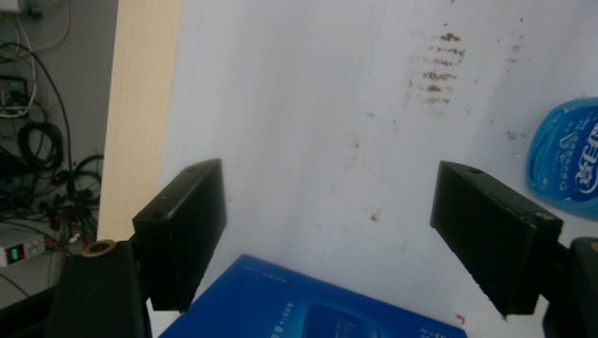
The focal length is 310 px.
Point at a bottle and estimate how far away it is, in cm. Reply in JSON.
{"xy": [563, 151], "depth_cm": 22.8}
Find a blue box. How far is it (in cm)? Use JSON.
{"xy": [264, 302], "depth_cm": 27.0}
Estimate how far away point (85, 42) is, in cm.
109.9
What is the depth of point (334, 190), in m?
0.31
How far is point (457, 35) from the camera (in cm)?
26.7
